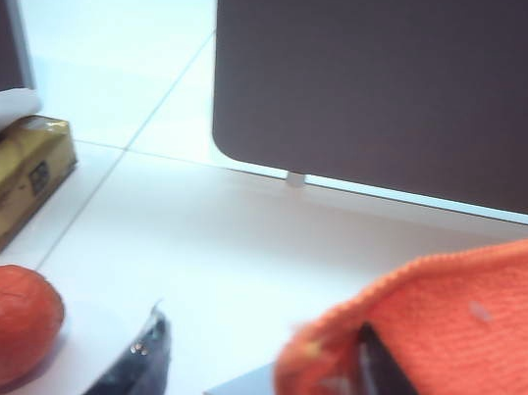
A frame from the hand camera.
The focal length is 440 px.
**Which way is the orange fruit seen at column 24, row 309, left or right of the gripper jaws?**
left

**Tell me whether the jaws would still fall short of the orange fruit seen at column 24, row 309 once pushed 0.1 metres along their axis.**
yes

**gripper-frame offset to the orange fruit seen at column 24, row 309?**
0.161 metres left, 0.131 metres down, 0.127 metres forward

